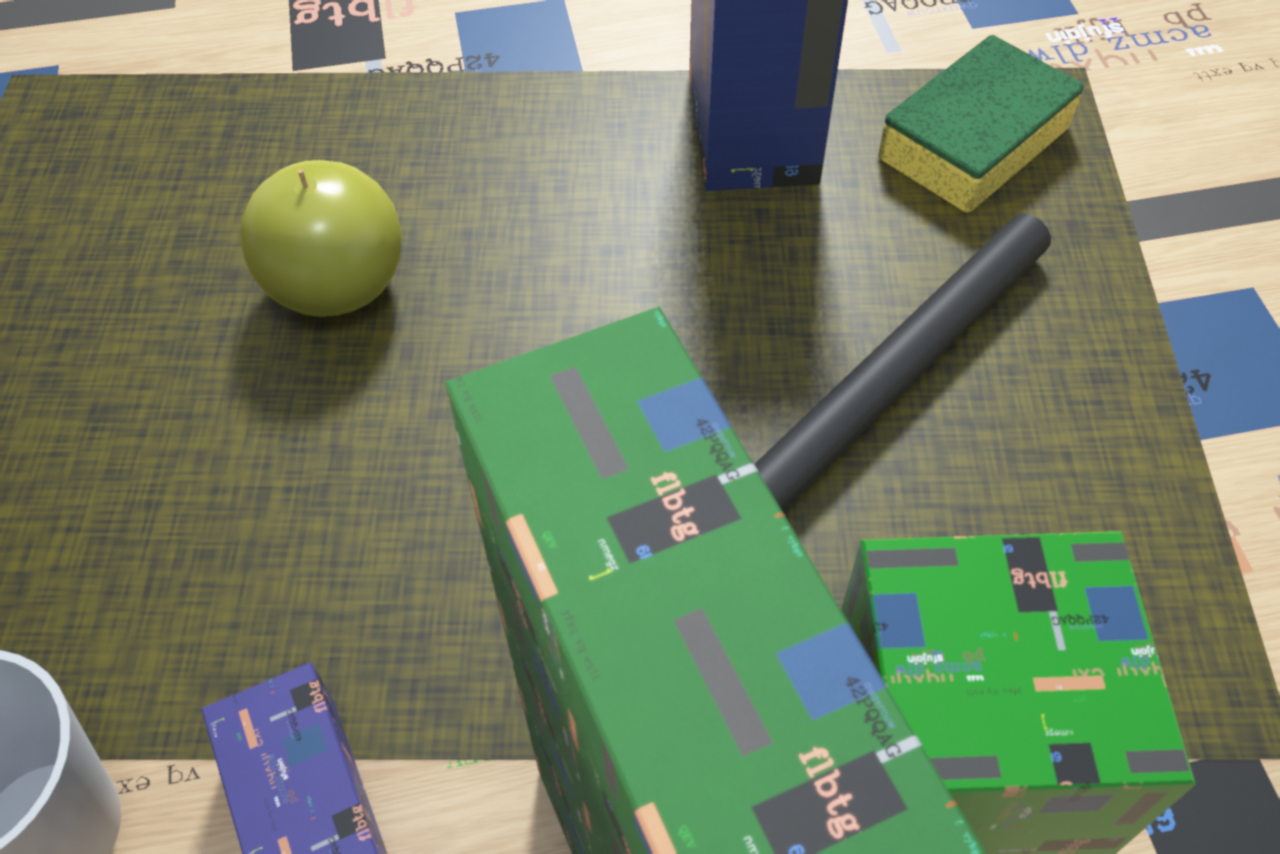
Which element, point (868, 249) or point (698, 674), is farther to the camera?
point (868, 249)

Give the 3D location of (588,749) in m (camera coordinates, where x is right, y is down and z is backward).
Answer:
(-0.011, 0.069, -0.260)

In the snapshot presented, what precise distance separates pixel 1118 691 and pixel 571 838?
22.0cm

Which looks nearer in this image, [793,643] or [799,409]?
[793,643]

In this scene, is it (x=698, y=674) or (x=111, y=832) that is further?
(x=111, y=832)

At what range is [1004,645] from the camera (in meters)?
0.30

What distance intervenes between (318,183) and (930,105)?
333mm

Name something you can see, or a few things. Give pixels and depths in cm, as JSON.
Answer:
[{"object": "box", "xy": [1026, 683], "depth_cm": 29.5}]

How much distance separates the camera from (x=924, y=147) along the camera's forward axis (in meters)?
0.66

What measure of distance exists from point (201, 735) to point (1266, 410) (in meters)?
0.52

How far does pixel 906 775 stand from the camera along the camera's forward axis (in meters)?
0.22

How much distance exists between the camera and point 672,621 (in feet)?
0.79

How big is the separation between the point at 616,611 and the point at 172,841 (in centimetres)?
32.7

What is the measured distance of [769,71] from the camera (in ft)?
2.01

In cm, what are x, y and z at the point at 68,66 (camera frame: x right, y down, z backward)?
(-35.2, -22.2, -74.8)

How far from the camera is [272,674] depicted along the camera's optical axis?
0.52 meters

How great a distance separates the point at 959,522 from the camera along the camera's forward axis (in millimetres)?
559

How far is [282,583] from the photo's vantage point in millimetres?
545
